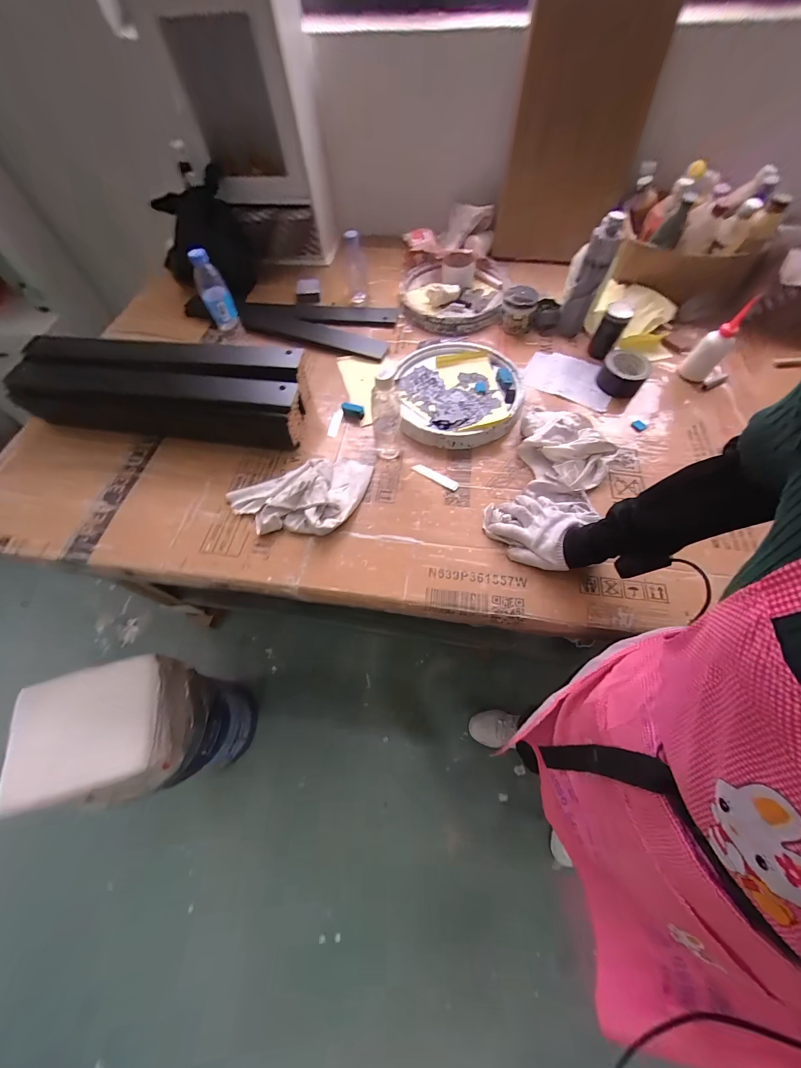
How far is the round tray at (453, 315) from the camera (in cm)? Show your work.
Edge pixels: (399, 299), (502, 299)
Actual size: about 28.0 cm
Size in the image = 502 - 399 = 103 px
Focal length: about 350 px
Distance = focal length * actual size / size in the image = 350 * 28.0 / 103 = 95.1 cm
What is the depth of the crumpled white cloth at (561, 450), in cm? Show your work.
Edge pixels: (517, 450), (617, 450)
Actual size: about 19.6 cm
Size in the image = 617 - 517 = 100 px
Distance = focal length * actual size / size in the image = 350 * 19.6 / 100 = 68.6 cm
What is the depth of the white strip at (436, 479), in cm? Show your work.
Edge pixels: (414, 465), (458, 489)
Actual size: about 10.0 cm
Size in the image = sqrt((458 - 414)^2 + (489 - 465)^2) = 50 px
Distance = focal length * actual size / size in the image = 350 * 10.0 / 50 = 70.0 cm
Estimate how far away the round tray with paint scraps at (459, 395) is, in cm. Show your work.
Edge pixels: (399, 395), (523, 395)
Actual size: about 27.7 cm
Size in the image = 523 - 399 = 124 px
Distance = focal length * actual size / size in the image = 350 * 27.7 / 124 = 78.2 cm
